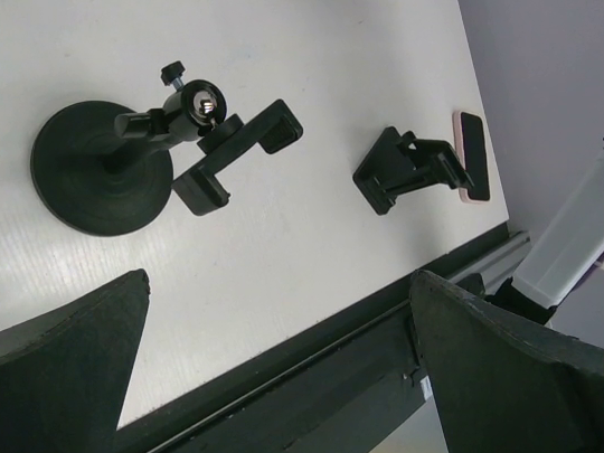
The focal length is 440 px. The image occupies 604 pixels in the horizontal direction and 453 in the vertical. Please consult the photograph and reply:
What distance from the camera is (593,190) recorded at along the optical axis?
17.23 inches

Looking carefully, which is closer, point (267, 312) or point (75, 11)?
point (75, 11)

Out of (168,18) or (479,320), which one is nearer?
(479,320)

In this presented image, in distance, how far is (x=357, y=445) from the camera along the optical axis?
502mm

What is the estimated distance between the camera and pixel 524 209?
2.744 ft

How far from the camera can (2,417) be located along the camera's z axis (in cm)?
7.0

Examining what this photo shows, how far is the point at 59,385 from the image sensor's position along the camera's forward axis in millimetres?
89

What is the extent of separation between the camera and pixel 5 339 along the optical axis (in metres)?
0.085

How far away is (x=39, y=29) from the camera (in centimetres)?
33.6

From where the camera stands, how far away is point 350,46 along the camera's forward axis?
1.884 ft

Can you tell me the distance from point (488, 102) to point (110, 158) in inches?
28.48

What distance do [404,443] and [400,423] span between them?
0.028 metres

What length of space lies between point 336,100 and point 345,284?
0.743 ft

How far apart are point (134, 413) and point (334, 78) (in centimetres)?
42.9

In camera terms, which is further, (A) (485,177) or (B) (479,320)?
(A) (485,177)

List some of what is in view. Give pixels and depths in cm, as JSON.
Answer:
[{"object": "stand", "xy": [103, 169], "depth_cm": 34.2}]

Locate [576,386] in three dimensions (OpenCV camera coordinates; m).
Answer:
(0.040, 0.024, 0.066)

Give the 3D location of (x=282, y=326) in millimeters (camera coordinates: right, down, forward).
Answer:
(-21, 104, 459)
